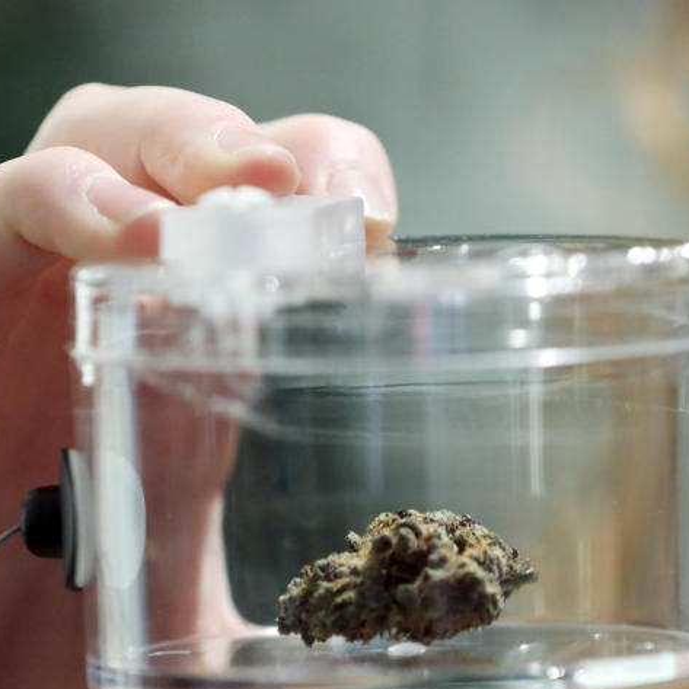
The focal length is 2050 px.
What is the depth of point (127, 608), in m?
0.297
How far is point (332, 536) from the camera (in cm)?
29.8
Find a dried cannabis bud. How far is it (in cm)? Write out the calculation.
Location: (407, 581)
Edge pixels: (281, 608), (526, 561)
Apparent span = sqrt((526 - 281)**2 + (608 - 561)**2) = 249 px
Actual span ~ 3.5 cm
Distance from the camera = focal length * actual span / apparent span = 2050 * 3.5 / 249 = 28.8 cm
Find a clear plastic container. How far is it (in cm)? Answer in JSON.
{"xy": [421, 430], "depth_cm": 29.2}
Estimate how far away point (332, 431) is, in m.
0.294
